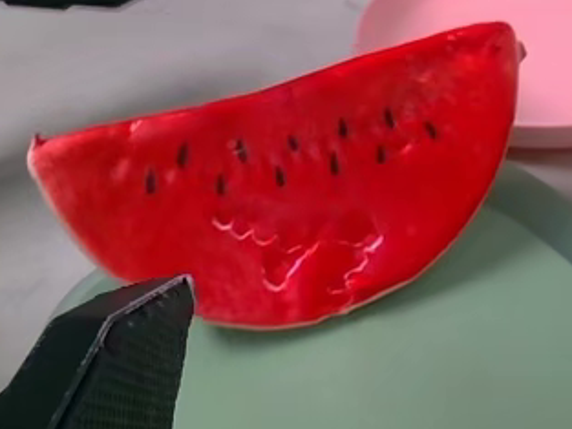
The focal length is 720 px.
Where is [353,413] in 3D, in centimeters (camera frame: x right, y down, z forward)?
(2.1, 6.2, 22.3)

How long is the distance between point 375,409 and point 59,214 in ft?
0.379

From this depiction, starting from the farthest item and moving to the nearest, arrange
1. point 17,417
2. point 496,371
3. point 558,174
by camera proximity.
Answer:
point 558,174
point 496,371
point 17,417

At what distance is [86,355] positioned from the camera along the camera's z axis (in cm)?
7.2

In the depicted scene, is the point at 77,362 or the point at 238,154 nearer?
the point at 77,362

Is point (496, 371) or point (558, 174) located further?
point (558, 174)

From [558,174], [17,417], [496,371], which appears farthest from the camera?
[558,174]

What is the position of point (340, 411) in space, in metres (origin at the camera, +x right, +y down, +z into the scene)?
(0.017, 0.062, 0.224)

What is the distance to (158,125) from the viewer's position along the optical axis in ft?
0.750

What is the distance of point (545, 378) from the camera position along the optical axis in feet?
0.705

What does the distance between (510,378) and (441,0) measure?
10.43 inches

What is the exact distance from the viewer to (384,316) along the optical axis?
25.0cm

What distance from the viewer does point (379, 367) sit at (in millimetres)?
234

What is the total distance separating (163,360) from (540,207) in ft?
0.708

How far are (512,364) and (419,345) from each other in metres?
0.031

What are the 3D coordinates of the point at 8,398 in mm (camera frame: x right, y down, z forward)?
(-25, 17, 68)

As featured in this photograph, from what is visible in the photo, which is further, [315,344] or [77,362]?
[315,344]

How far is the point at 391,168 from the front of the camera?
0.238 m

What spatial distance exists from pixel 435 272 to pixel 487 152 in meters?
0.049

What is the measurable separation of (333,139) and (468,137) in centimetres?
4.6

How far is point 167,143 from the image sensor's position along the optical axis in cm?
23.0

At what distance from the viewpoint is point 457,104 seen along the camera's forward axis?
236 millimetres

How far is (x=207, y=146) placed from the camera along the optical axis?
23.1 cm
